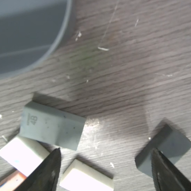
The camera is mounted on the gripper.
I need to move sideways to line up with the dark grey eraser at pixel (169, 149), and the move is 5.0 cm right.
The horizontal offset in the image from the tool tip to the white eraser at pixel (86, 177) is 2.0 cm left.
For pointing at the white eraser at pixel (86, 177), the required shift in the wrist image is down.
